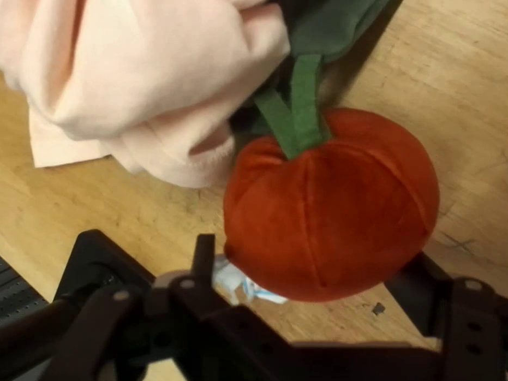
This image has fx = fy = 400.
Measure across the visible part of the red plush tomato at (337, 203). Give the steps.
True size: about 7.8 cm
Opposite edges: (225, 249), (433, 165)
Size in the image = sqrt((433 - 225)^2 + (249 - 165)^2) = 224 px
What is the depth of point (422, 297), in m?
0.13
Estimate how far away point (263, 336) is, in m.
0.09
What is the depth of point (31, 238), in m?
0.30
